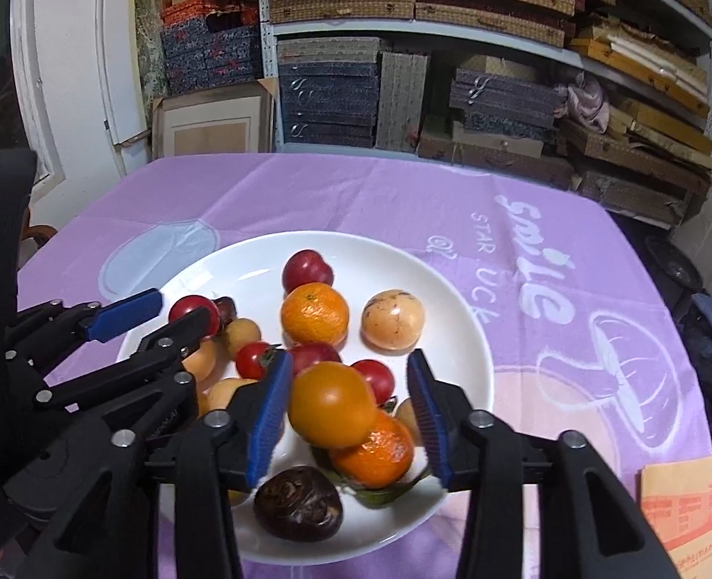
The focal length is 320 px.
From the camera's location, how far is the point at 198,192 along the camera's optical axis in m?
0.450

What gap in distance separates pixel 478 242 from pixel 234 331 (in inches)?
10.93

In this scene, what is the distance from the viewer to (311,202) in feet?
1.364

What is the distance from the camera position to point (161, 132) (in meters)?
1.160

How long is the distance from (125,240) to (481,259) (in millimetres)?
458

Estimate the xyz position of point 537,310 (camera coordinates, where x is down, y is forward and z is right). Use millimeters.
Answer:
(21, 274, 174)

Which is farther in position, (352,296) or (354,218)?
(354,218)

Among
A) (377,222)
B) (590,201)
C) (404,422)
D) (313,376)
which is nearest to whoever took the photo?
(313,376)

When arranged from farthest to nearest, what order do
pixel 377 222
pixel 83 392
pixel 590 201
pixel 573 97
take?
pixel 573 97, pixel 590 201, pixel 377 222, pixel 83 392

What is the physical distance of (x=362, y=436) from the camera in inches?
5.27

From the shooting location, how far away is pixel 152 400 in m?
0.090

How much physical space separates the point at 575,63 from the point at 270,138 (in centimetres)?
120.7

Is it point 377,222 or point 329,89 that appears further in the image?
point 329,89

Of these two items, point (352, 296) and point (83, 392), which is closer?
point (83, 392)

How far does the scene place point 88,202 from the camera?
1002 mm

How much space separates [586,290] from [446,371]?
221 mm

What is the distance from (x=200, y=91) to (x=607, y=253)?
1.490 metres

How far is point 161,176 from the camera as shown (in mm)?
527

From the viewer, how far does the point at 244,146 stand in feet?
3.724

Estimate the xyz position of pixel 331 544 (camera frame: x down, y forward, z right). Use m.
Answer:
(0.123, 0.119, -0.011)

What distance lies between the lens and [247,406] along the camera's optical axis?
86 mm

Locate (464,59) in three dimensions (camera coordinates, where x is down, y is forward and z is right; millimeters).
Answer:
(-868, 944, 419)

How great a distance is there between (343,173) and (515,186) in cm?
28.8
